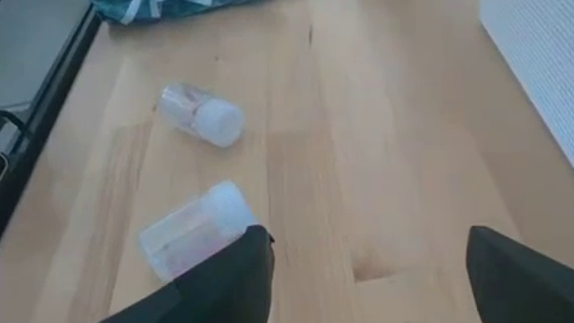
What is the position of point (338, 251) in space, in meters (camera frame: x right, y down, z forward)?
(0.029, 0.050, 0.237)

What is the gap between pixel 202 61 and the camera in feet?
1.326

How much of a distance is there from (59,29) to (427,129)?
1.395 ft

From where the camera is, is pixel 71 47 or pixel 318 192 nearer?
pixel 318 192

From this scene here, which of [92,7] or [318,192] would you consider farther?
[92,7]

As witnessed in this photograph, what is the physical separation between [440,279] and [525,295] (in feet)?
0.475

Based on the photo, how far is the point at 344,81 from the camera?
0.341 m

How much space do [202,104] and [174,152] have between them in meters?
0.041

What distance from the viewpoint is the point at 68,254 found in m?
0.282

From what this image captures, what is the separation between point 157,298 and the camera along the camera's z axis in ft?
0.228

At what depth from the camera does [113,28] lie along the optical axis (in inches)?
19.13

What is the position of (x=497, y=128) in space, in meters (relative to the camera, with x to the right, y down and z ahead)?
(0.138, -0.022, 0.272)

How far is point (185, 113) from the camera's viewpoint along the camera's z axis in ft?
1.076

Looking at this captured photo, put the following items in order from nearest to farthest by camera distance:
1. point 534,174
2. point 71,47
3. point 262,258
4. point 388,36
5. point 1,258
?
1. point 262,258
2. point 534,174
3. point 1,258
4. point 388,36
5. point 71,47

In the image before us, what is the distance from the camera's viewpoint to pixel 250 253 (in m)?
0.087

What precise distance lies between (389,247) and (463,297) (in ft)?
0.151

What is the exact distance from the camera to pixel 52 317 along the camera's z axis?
25.2cm

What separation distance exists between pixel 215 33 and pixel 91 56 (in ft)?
0.418

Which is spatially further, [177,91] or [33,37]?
[33,37]

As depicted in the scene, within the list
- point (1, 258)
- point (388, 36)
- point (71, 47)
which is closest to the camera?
point (1, 258)

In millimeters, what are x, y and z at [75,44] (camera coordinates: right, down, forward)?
(-214, -119, 473)

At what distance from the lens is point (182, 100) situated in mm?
332

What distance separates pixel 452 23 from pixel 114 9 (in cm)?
32.6
